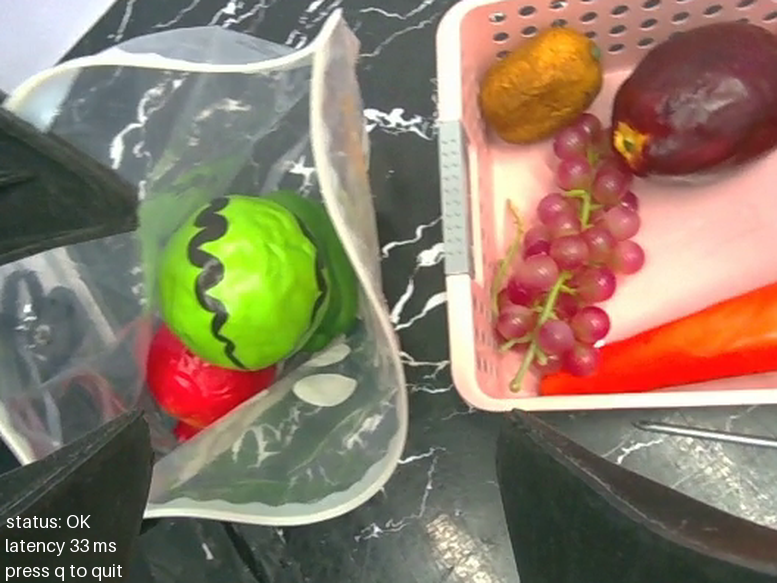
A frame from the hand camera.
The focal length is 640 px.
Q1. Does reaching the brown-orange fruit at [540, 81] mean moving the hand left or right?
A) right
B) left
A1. A

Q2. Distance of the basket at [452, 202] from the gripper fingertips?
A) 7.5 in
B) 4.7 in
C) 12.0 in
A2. A

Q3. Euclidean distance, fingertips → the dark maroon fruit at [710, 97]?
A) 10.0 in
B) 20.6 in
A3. A

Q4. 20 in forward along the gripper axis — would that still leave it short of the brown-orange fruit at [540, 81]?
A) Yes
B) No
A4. B

